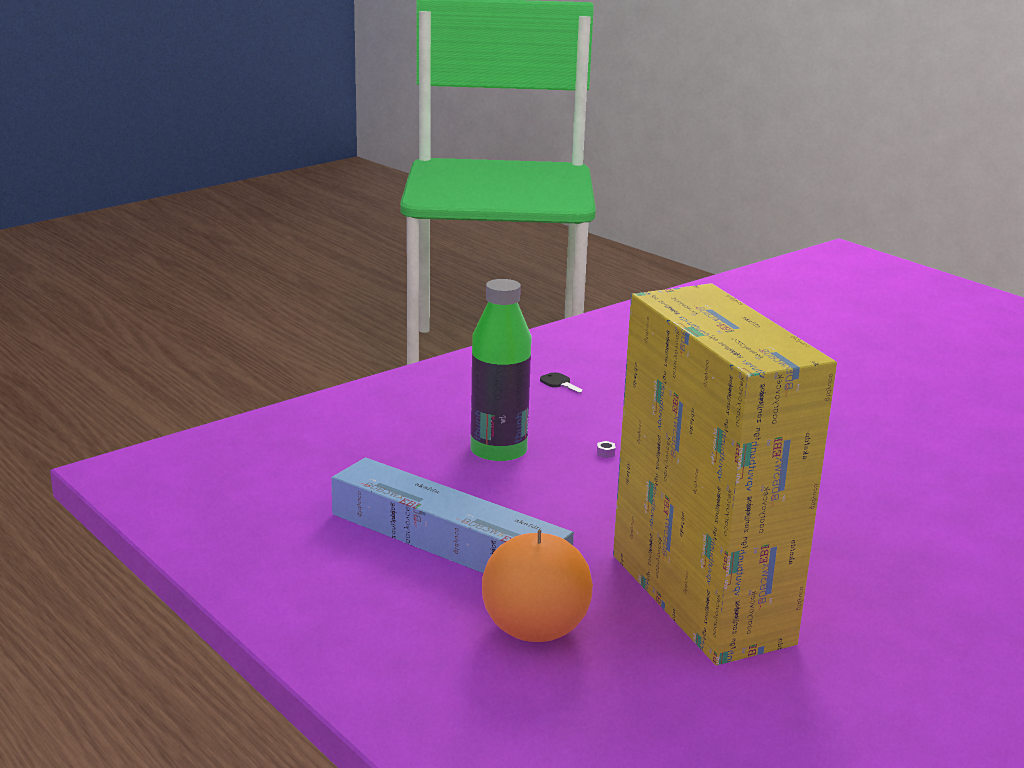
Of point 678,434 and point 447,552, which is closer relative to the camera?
point 678,434

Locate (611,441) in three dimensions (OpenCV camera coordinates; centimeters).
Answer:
(9.3, 5.4, 126.6)

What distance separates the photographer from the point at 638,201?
4.166 meters

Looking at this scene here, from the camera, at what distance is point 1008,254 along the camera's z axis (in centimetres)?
334.1

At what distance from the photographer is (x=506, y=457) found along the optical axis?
122.4 cm

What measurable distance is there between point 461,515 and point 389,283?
2.858 meters

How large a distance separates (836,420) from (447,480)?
40.0cm

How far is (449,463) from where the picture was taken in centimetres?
121.7

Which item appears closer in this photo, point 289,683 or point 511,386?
point 289,683

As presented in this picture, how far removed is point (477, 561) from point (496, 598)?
10.9cm

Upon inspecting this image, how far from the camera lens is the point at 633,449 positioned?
1021mm

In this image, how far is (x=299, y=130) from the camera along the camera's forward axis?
4895mm

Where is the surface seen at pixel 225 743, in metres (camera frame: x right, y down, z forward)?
(-0.432, 0.542, 2.043)

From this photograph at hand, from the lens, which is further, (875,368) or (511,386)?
(875,368)

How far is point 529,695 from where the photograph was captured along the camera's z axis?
3.004 ft

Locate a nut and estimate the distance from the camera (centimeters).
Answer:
[606,449], 123.2 centimeters

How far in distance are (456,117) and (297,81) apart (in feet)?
2.021

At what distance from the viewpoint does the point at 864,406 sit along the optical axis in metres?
1.353
